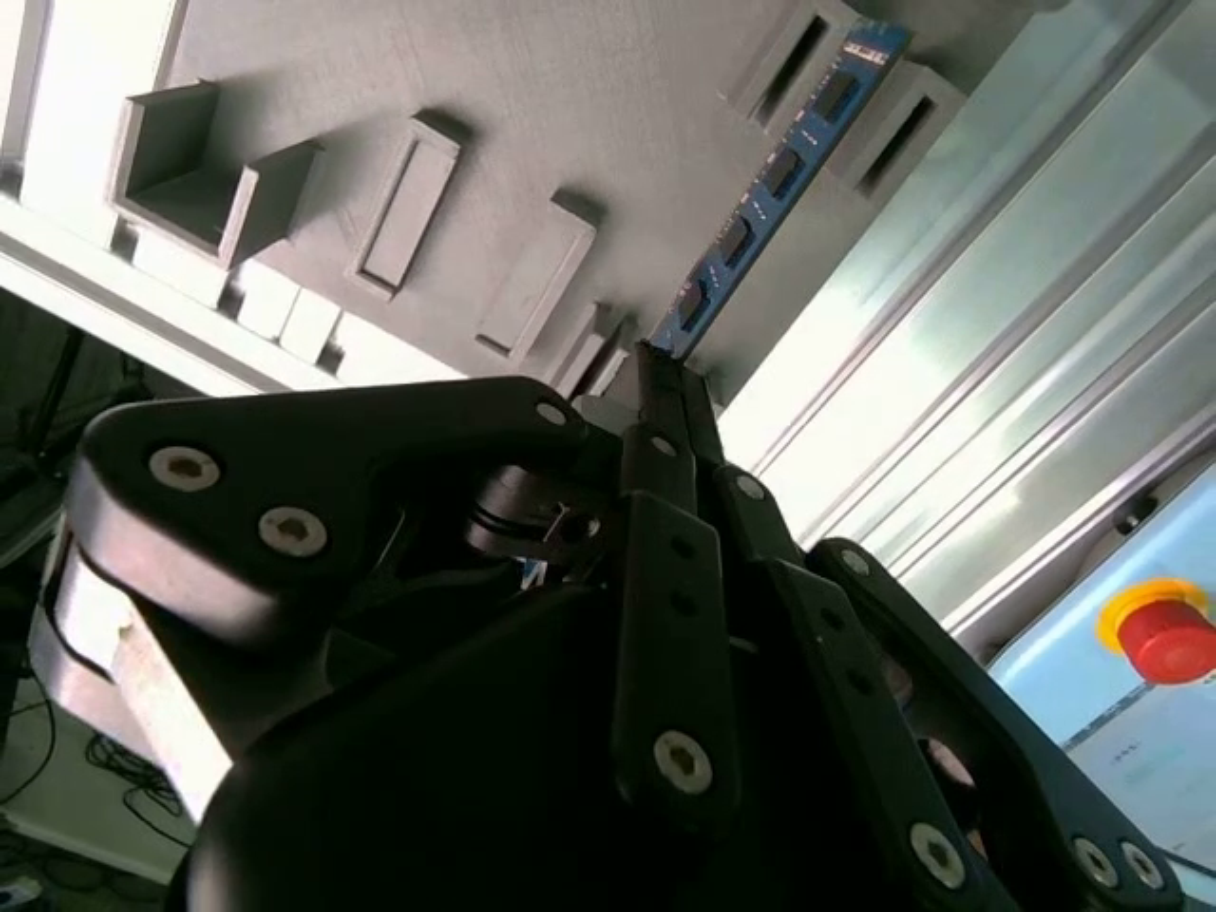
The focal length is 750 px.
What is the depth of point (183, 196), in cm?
22.6
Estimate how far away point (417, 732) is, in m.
0.06
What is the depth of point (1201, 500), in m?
0.25
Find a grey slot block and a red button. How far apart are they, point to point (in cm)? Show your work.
Grey slot block: at (411, 198), depth ≈ 23.3 cm
Red button: at (1167, 637), depth ≈ 25.3 cm
Offset in the image plane ≈ 28.9 cm
Depth offset = 25.3 − 23.3 = 2.0 cm
Total distance = √(offset in the image plane² + depth offset²) = √(28.9² + 2.0²) = 29.0 cm
